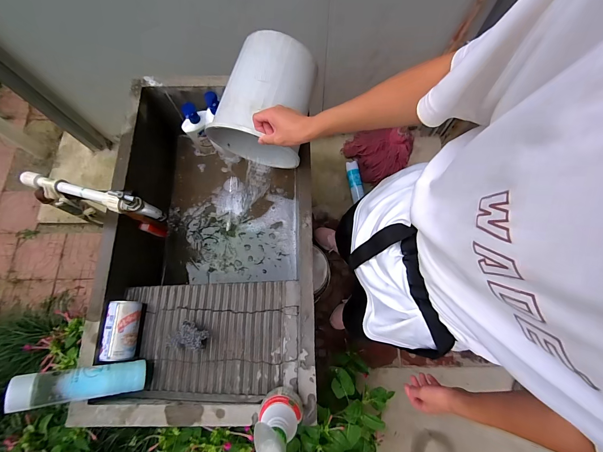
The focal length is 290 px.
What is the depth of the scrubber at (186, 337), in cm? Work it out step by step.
Edges: (169, 337), (210, 336)
Actual size ≈ 8.9 cm
Size in the image = √((210 - 169)² + (337 - 336)²) = 41 px
Depth = focal length × actual size / size in the image = 290 × 8.9 / 41 = 63.0 cm
